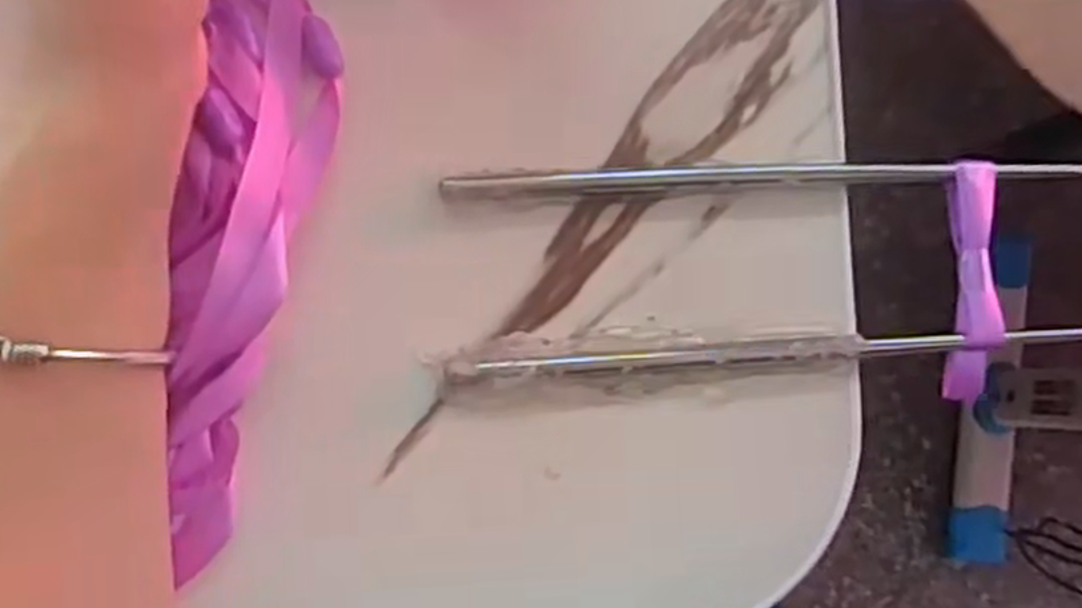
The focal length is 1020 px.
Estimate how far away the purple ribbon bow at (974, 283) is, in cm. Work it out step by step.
Opposite edges: (980, 162), (972, 402)
Actual span ~ 7.0 cm
Span in the image = sqrt((980 - 972)**2 + (402 - 162)**2) = 240 px
Distance = focal length * actual span / span in the image = 1020 * 7.0 / 240 = 29.8 cm
